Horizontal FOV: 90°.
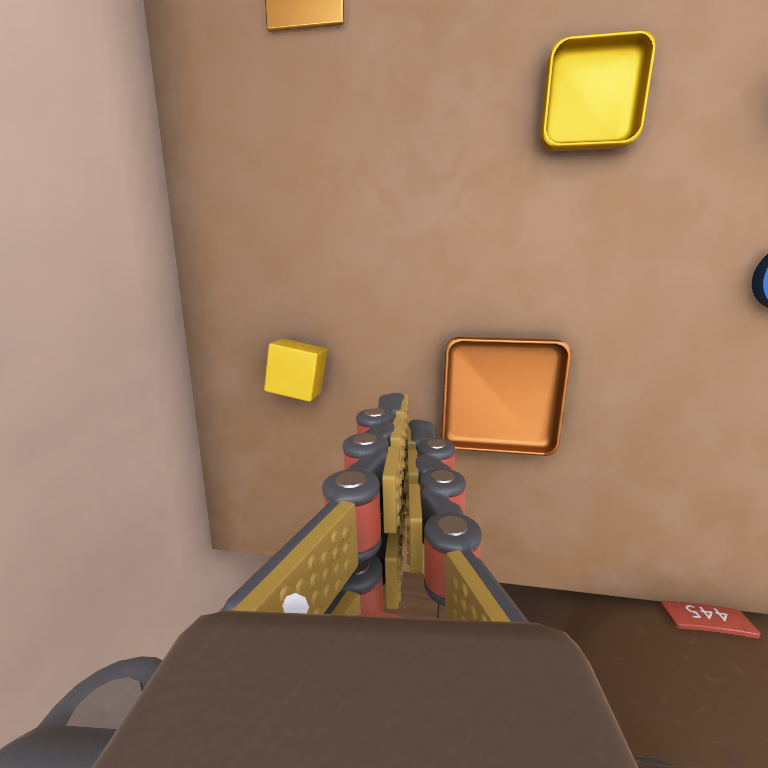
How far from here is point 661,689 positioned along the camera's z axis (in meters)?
0.267

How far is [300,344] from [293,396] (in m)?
0.043

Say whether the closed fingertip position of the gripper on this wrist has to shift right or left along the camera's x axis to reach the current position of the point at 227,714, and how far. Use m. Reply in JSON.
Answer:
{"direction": "left", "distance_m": 0.019}

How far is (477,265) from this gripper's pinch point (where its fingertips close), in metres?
0.177

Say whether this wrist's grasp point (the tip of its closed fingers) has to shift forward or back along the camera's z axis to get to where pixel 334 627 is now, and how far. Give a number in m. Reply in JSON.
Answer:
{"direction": "back", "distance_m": 0.137}

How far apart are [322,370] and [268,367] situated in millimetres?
43

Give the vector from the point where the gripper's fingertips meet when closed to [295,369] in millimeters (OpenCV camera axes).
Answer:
(-78, -41, 130)

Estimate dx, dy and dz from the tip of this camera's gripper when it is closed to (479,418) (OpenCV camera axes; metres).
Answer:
(0.067, -0.002, 0.142)

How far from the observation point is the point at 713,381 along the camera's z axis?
27.9 cm

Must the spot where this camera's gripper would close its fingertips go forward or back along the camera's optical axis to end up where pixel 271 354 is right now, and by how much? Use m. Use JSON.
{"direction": "forward", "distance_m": 0.130}

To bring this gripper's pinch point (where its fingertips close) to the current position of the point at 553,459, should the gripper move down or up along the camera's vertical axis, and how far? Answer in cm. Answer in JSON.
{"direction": "down", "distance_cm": 3.2}

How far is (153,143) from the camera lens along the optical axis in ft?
0.947

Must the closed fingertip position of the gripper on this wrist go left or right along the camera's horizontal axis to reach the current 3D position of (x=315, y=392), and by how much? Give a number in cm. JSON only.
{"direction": "left", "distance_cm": 6.5}

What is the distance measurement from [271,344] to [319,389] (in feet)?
0.176

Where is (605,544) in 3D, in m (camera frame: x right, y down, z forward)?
(0.187, 0.136, 0.323)

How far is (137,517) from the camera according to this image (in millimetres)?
290

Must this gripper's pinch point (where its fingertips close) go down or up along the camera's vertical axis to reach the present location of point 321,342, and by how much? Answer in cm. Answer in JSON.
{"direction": "up", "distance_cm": 6.4}

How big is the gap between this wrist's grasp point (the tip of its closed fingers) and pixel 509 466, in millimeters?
184

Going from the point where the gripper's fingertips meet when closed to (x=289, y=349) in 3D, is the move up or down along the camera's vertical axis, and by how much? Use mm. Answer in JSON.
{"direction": "up", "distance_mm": 57}

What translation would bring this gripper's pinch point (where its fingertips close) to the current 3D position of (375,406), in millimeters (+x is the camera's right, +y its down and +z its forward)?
(-17, -11, 158)
